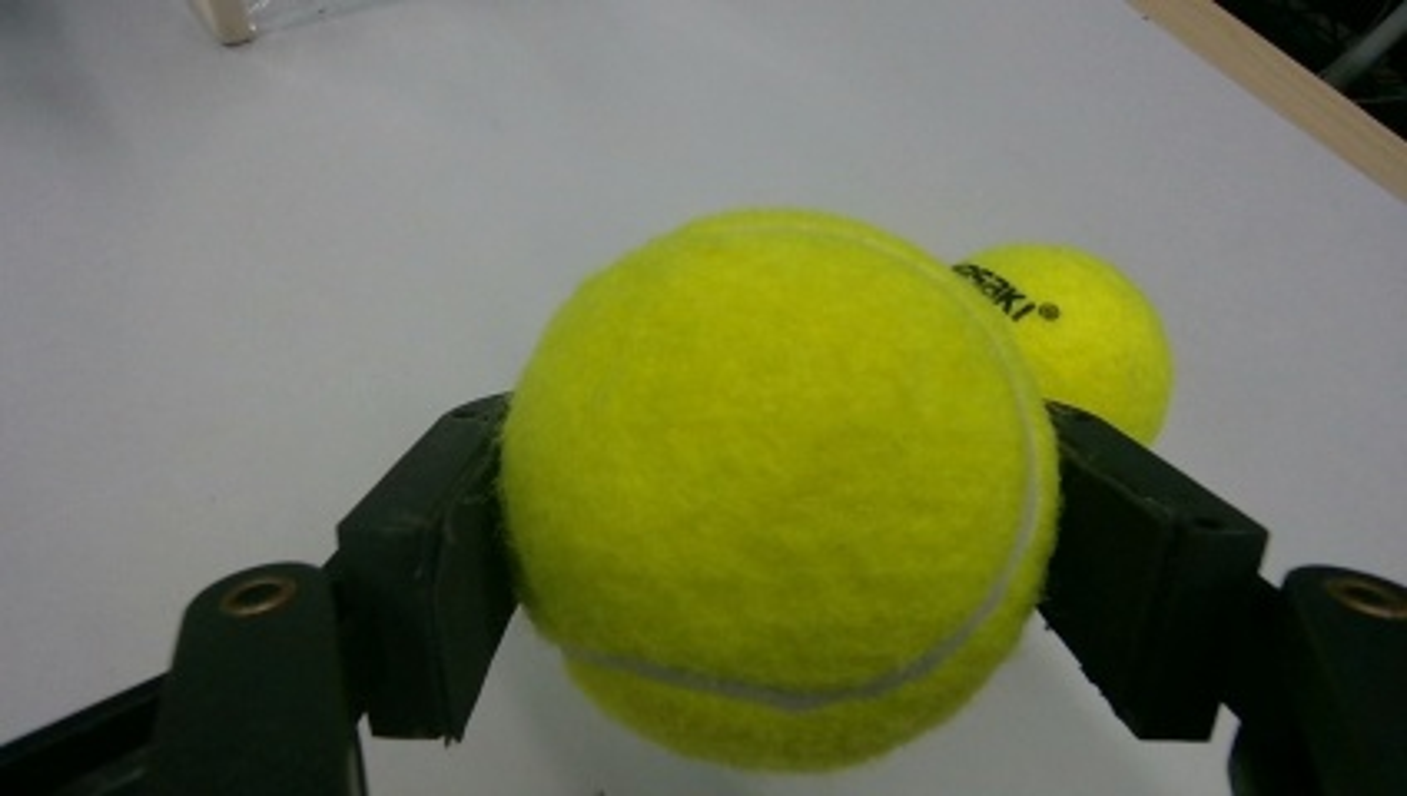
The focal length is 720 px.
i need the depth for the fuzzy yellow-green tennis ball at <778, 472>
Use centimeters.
6.9cm
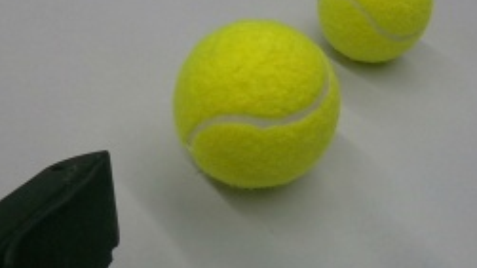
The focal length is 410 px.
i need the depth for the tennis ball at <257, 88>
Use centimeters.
13.7cm
